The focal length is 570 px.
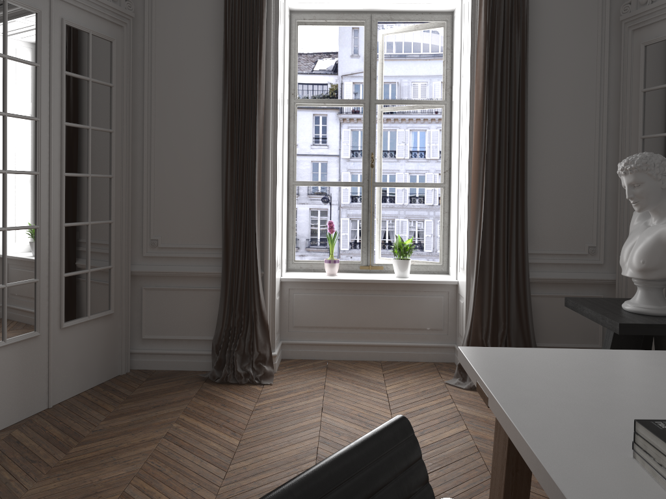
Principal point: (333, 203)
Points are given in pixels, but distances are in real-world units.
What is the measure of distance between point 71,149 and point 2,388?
153cm

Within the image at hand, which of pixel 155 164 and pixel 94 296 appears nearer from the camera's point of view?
pixel 94 296

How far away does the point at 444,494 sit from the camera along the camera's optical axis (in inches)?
106

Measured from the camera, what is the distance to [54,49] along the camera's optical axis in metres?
3.68

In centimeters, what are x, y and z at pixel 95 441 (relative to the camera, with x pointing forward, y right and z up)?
(321, -133, -133)

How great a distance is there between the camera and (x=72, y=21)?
3.80 metres

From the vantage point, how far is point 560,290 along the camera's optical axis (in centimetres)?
444

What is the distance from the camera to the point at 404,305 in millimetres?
4822

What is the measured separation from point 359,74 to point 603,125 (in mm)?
4135

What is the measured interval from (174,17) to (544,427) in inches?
156

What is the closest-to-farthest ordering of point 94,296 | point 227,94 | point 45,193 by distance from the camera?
point 45,193 → point 94,296 → point 227,94

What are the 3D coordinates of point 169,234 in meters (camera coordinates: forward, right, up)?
(4.51, -1.28, -0.25)

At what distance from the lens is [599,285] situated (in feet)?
14.6

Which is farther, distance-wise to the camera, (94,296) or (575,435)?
(94,296)

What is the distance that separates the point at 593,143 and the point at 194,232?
3159 millimetres

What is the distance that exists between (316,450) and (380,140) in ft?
10.5

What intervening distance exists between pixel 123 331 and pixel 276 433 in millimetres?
1670

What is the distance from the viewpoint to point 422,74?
7.93 metres

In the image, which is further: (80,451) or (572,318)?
(572,318)

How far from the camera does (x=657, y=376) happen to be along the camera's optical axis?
2.12 metres

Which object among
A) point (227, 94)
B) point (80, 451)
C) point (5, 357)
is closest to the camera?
point (80, 451)

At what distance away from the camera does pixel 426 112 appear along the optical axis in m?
7.93

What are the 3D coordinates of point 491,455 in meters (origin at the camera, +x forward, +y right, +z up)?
(3.11, 0.86, -1.37)
